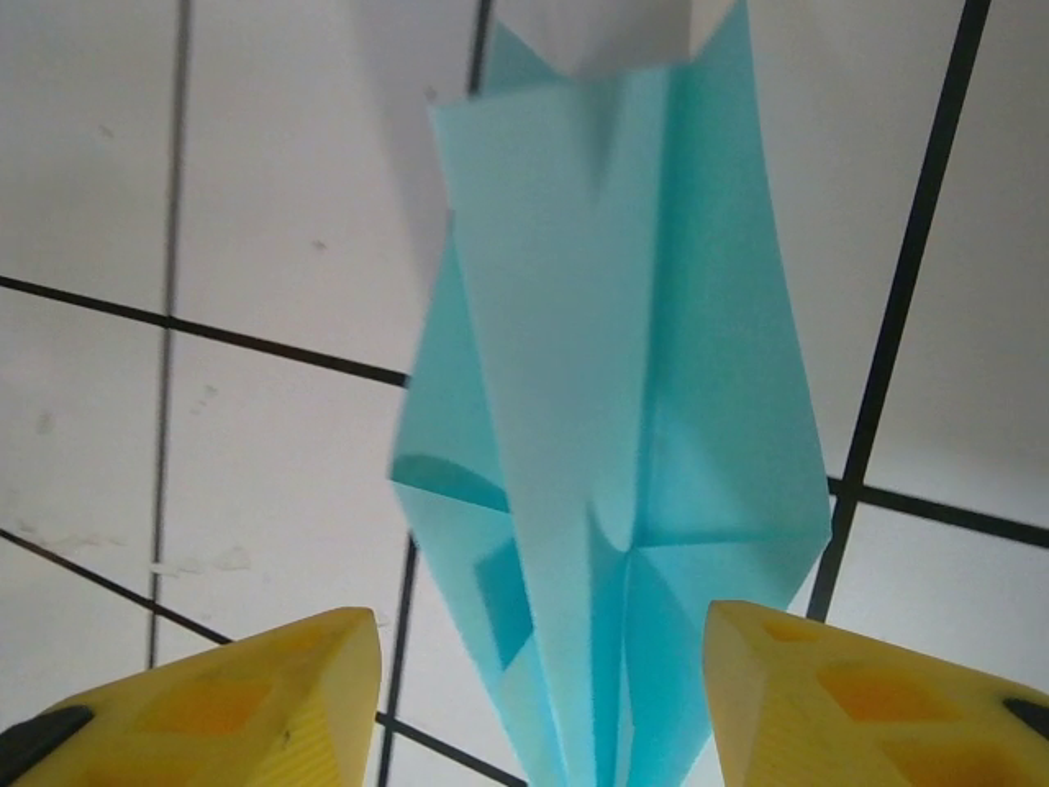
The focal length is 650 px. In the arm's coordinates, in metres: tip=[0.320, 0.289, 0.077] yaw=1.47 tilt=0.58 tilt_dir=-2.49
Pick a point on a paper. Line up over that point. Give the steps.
Paper: at (679, 454)
Going straight down, the gripper lands at: (626, 552)
Error right in the picture ≈ 0.010 m
Error up in the picture ≈ 0.020 m
Picture right, in the arm's axes = (cos(yaw), sin(yaw)) = (cos(1.47), sin(1.47)) = (0.101, 0.995)
Picture up, in the arm's axes = (-sin(yaw), cos(yaw)) = (-0.995, 0.101)
Move = error right * picture right + error up * picture up = 0.010 * (0.101, 0.995) + 0.020 * (-0.995, 0.101) = (-0.019, 0.012) m
Goal = tip + move = (0.320, 0.289) + (-0.019, 0.012) = (0.301, 0.301) m
Length of the move = sqrt((-0.019)^2 + 0.012^2) = 0.022 m
Lined up already (within 0.02 m)? 0.022 >= 0.02, so no
